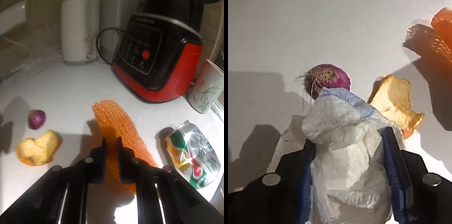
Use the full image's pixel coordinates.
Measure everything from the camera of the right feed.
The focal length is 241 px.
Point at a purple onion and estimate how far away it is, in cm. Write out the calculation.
Pixel: (327, 76)
Opposite edges: (304, 85), (346, 73)
Span in pixels = √((346 - 304)² + (85 - 73)²) = 44 px
Physical span ≈ 4.7 cm
Depth = focal length · physical span / span in pixels = 241 · 4.7 / 44 = 25.7 cm
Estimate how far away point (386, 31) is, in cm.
30.8
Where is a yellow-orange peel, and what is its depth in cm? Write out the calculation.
Pixel: (395, 101)
Opposite edges: (379, 82), (420, 124)
Span in pixels = √((420 - 379)² + (124 - 82)²) = 59 px
Physical span ≈ 6.2 cm
Depth = focal length · physical span / span in pixels = 241 · 6.2 / 59 = 25.3 cm
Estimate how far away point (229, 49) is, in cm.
26.6
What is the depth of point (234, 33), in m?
0.28
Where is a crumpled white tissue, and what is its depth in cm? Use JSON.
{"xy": [350, 175], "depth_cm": 9.0}
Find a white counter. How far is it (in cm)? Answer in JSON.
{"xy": [260, 35], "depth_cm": 28.1}
